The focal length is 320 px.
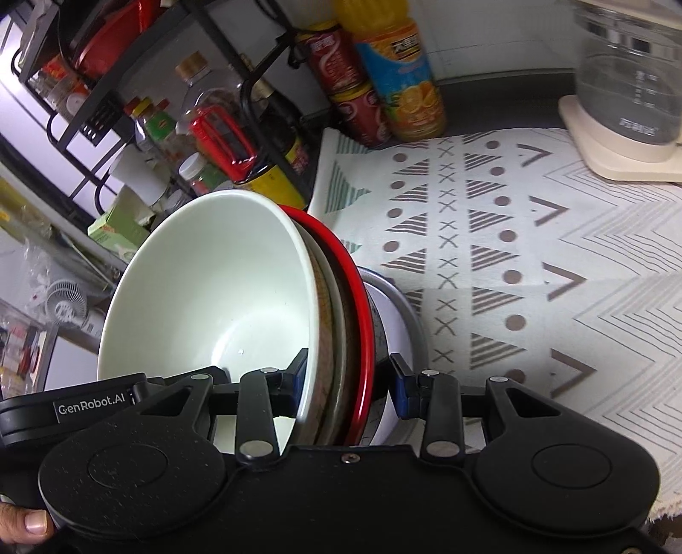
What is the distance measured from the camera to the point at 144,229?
0.440 meters

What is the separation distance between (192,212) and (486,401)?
0.148 m

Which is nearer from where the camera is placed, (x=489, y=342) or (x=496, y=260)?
(x=489, y=342)

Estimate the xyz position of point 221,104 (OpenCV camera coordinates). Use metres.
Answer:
(-0.136, -0.186, 0.276)

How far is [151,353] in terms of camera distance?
0.153 m

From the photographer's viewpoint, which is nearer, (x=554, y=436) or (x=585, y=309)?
(x=554, y=436)

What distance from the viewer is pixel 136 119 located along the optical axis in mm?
326

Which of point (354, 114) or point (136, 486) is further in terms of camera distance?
point (354, 114)

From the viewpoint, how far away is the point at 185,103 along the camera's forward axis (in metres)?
0.266

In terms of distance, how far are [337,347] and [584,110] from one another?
374 millimetres

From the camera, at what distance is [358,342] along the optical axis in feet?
0.346

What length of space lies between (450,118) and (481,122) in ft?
0.152

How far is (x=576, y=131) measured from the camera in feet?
0.895

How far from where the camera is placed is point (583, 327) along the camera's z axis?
0.685 feet

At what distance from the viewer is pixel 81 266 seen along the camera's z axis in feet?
3.351

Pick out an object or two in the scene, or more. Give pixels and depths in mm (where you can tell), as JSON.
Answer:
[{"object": "glass kettle", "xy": [630, 85]}, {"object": "green bowl", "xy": [212, 290], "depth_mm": 169}, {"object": "orange juice bottle", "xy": [400, 81], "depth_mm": 315}]

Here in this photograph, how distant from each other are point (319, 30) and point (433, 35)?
156 millimetres

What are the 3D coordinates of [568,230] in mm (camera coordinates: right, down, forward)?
(212, -49, 252)
